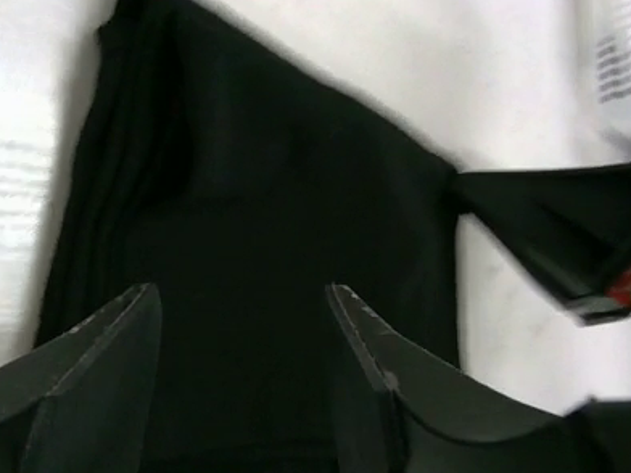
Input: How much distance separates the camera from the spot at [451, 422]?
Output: About 6.9 cm
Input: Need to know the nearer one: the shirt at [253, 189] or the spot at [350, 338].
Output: The spot at [350, 338]
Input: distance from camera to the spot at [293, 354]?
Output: About 23.1 cm
